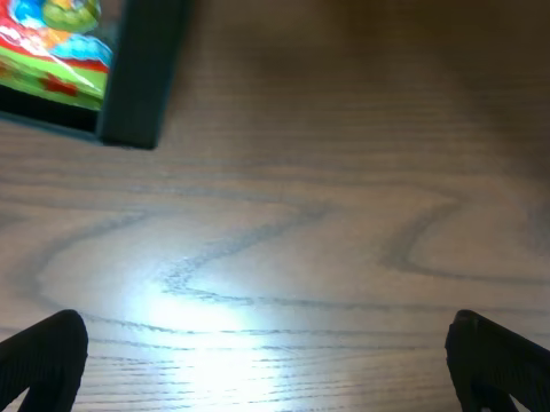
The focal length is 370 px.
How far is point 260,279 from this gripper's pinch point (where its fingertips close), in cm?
14.4

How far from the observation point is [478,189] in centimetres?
23.9

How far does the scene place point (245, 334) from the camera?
242 millimetres

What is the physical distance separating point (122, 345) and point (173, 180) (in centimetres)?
11.3

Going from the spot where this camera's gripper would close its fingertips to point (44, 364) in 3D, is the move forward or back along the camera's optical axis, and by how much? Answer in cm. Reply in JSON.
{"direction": "back", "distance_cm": 1.7}

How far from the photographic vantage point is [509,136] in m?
0.237

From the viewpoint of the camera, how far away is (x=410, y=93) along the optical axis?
231 millimetres

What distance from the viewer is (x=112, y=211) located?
8.99 inches

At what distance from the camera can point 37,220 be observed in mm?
226

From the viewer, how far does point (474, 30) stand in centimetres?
22.9

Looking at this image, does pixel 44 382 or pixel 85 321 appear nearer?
pixel 44 382

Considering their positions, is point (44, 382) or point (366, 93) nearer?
point (44, 382)

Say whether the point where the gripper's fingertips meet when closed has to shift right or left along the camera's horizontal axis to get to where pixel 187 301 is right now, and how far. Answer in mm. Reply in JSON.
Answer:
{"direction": "left", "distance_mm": 54}

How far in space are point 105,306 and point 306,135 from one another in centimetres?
16.7

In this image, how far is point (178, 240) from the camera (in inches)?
9.16

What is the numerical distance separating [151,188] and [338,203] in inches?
4.60

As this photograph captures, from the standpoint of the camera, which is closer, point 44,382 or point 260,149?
point 44,382

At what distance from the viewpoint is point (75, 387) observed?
0.295 feet

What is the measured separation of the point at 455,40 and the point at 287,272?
0.177 m

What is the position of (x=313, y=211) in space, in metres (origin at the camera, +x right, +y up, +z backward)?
(0.024, -0.003, -0.235)

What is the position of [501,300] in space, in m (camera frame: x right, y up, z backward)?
(0.150, -0.063, -0.248)

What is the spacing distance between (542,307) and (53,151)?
0.331 meters

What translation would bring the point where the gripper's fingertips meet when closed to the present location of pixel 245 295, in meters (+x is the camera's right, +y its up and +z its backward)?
(-0.016, -0.023, -0.144)

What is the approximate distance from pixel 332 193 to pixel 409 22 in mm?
114

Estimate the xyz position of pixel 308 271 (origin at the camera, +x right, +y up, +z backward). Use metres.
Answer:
(0.021, -0.042, -0.239)
